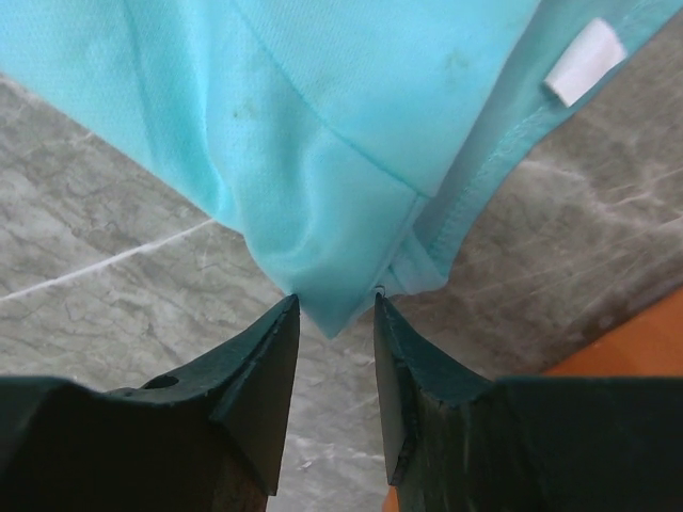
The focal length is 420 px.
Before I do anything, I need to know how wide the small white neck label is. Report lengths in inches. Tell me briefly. Somewhere near 0.6 inches.
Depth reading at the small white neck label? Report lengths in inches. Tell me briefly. Around 5.4 inches.
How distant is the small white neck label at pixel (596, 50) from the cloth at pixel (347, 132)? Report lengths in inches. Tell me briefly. About 3.5 inches, straight-line.
